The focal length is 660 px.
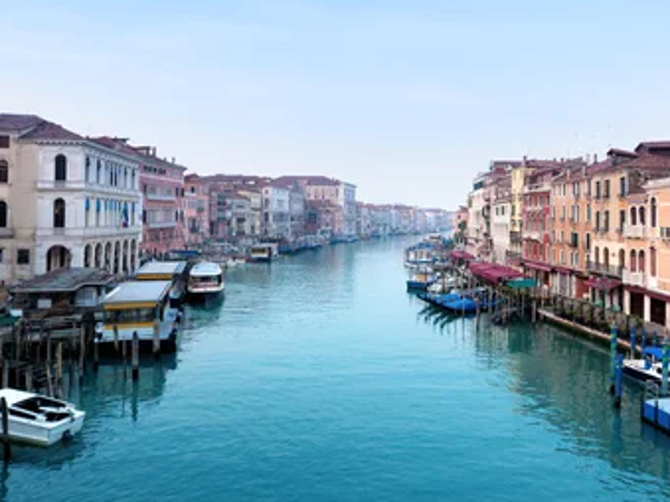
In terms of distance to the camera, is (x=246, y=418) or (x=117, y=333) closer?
(x=246, y=418)

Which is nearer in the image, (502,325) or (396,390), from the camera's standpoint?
(396,390)

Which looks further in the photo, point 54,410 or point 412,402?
point 412,402

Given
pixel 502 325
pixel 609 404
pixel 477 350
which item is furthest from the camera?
pixel 502 325

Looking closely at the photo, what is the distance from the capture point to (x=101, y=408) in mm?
31981

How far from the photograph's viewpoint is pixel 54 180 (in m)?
58.0

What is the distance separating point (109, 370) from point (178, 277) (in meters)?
26.4

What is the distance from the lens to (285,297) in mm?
73779

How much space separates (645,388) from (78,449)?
26.4 meters

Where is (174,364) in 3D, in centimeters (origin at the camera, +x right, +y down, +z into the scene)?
(-963, 683, 4098)

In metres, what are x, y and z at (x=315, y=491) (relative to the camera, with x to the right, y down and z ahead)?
(-0.61, 7.92, 22.39)

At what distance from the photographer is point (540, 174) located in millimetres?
71119

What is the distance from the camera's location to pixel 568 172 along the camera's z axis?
5949 cm

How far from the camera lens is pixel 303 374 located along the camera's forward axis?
38051 millimetres

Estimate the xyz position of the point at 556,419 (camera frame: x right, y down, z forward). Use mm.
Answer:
(10143, 7682, 30020)

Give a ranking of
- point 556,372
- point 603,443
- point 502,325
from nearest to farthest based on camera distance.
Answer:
point 603,443 → point 556,372 → point 502,325

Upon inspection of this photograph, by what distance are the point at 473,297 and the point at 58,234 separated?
39311 millimetres

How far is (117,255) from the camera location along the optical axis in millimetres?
68822

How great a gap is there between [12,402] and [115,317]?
1487 cm

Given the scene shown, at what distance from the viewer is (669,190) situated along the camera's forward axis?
41.3 meters

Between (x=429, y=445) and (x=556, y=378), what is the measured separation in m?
14.2

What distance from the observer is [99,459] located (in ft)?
83.3

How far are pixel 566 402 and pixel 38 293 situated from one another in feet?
107
